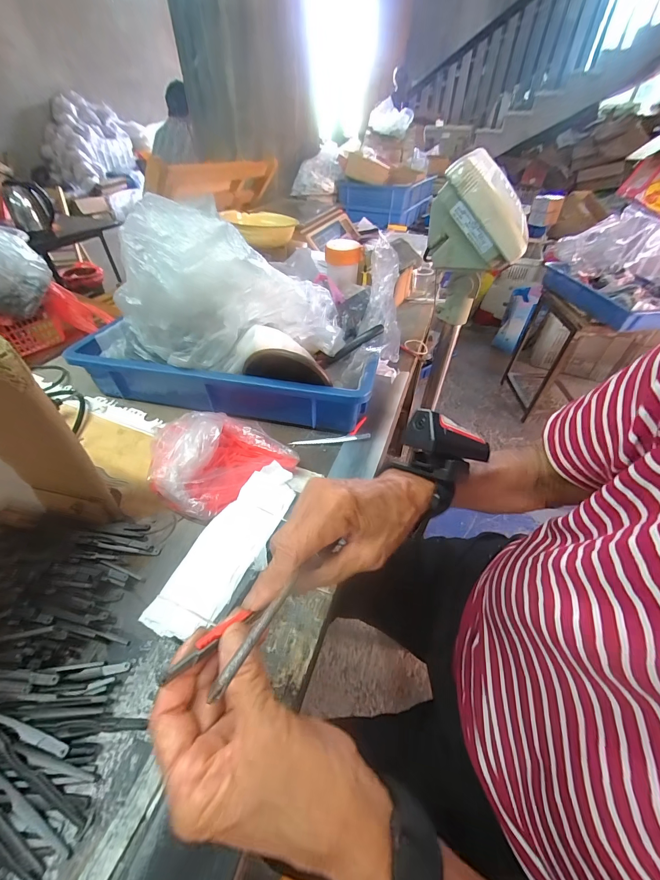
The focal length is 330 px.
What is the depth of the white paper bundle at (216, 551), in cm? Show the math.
Edges: (286, 470), (162, 636)
Actual size across the view ≈ 18.4 cm
Size in the image = √((286 − 162)² + (636 − 470)²) = 207 px
Distance = focal length × actual size / size in the image = 330 × 18.4 / 207 = 29.3 cm
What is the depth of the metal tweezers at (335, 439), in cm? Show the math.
Edges: (289, 445), (371, 436)
Actual size across the view ≈ 11.0 cm
Size in the image = √((371 − 289)² + (445 − 436)²) = 82 px
Distance = focal length × actual size / size in the image = 330 × 11.0 / 82 = 44.3 cm
